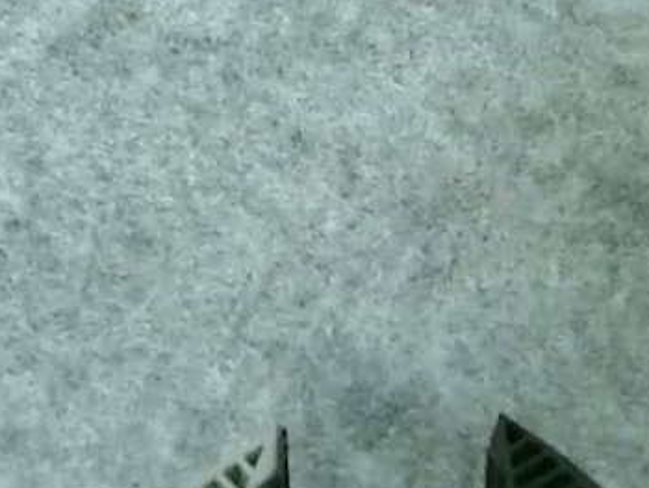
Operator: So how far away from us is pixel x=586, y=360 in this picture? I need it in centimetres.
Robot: 15.8 centimetres
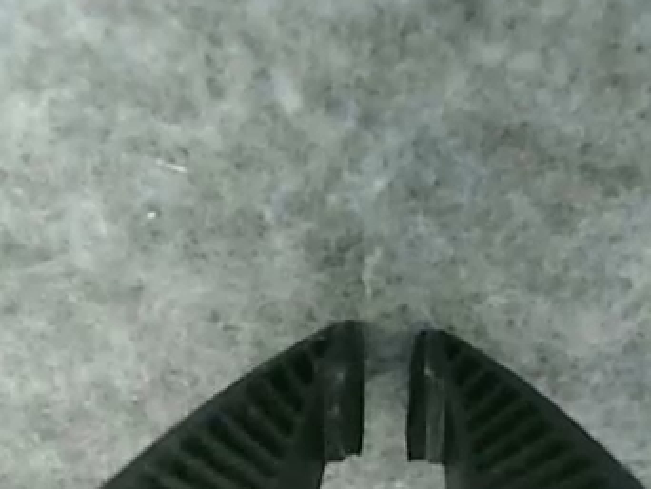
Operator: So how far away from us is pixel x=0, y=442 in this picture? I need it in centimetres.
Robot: 13.6 centimetres
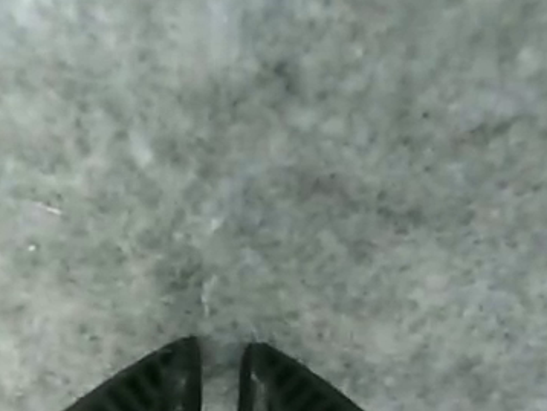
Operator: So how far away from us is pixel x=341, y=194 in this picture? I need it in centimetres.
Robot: 11.0 centimetres
